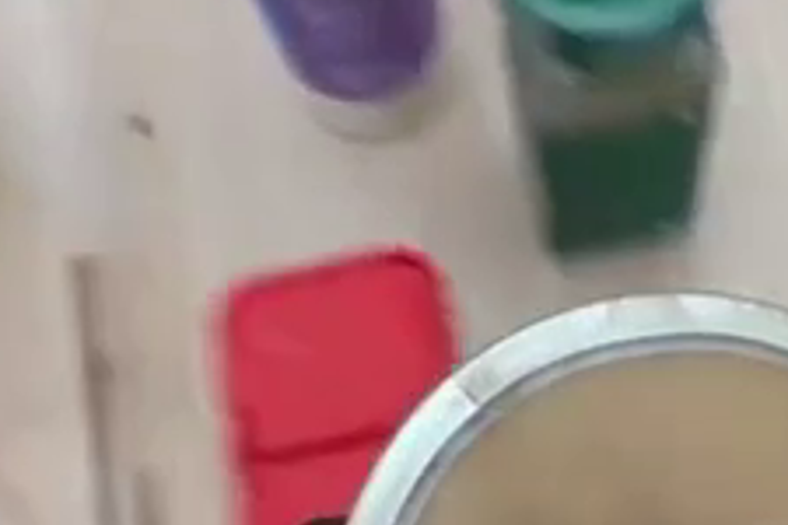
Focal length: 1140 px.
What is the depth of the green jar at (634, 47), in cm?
23.8
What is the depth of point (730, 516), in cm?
9.4
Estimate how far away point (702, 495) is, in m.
0.095
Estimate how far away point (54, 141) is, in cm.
50.1
